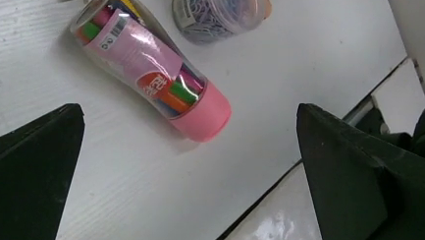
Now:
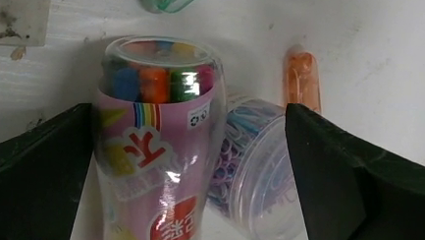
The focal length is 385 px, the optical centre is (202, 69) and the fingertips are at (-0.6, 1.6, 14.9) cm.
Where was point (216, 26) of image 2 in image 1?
out of view
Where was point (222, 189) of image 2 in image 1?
[210, 17]
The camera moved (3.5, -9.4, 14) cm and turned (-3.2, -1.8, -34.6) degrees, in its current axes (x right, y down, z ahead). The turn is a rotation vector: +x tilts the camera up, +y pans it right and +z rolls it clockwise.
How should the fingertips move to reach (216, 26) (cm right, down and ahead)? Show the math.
Match in image 1: out of view, so can't triangulate
Depth ≈ 18.5 cm
Right of the camera = (x - centre x) * depth / focal length = (216 - 202) * 18.5 / 385 = 0.7 cm
Down from the camera = (y - centre y) * depth / focal length = (26 - 69) * 18.5 / 385 = -2.1 cm
Offset = (right, down, depth) - fingertips = (0.7, -2.1, 18.5) - (-0.6, 1.6, 14.9) = (1.3, -3.7, 3.6) cm
Between the fingers? no
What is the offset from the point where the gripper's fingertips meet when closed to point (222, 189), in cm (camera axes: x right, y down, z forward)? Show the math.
Match in image 1: (210, 17)
Lens distortion: small
Without the rotation = (210, 17) rotated by (3.2, 1.8, 34.6) degrees = (256, 14)
Shift in y = 14 - 189 = -175 px
Pixels from centre = 14 - 69 = -55 px
Depth = (focal length * move down - pixels from centre * move ahead) / shift = (385 * (-9.4) - (-55) * 14) / (-175) = (-3619 - (-770)) / (-175) = -2849 / (-175) = 16.3 cm
Right of the camera = (x - centre x) * depth / focal length = (222 - 202) * 16.3 / 385 = 0.8 cm
Down from the camera = (y - centre y) * depth / focal length = (189 - 69) * 16.3 / 385 = 5.1 cm
Offset = (right, down, depth) - fingertips = (0.8, 5.1, 16.3) - (-0.6, 1.6, 14.9) = (1.4, 3.5, 1.4) cm
Between the fingers? no
